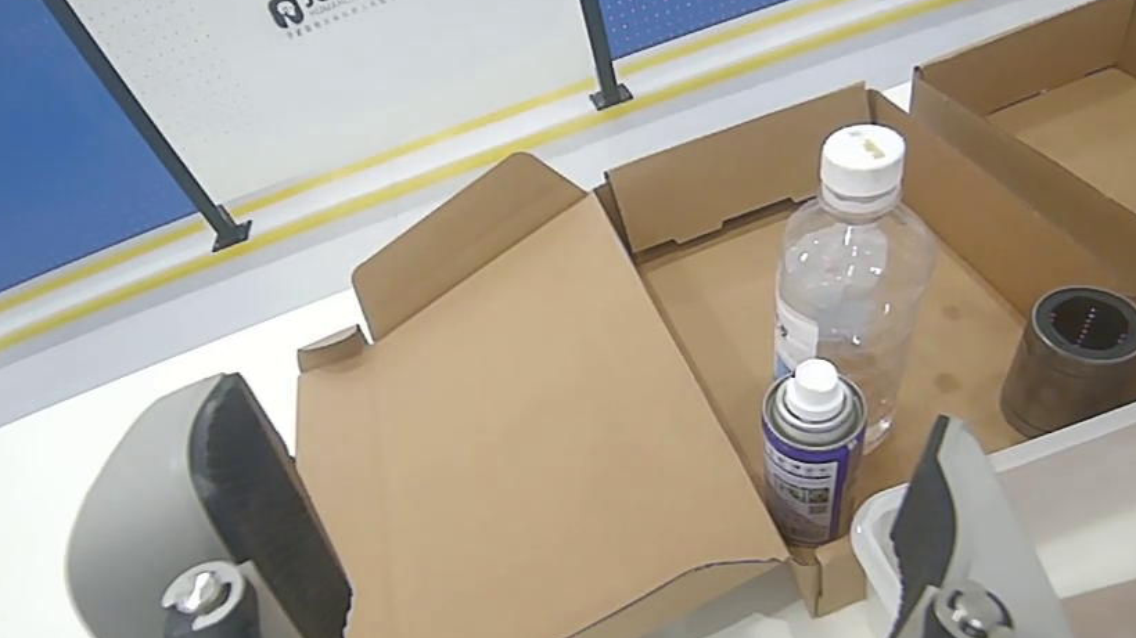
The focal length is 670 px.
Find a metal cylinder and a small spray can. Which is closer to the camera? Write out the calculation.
Metal cylinder: at (1079, 353), depth ~ 30.1 cm
Small spray can: at (813, 414), depth ~ 27.3 cm
Depths: 27.3 < 30.1
Answer: small spray can
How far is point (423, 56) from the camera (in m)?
2.19
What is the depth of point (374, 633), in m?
0.36
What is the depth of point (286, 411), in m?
0.50
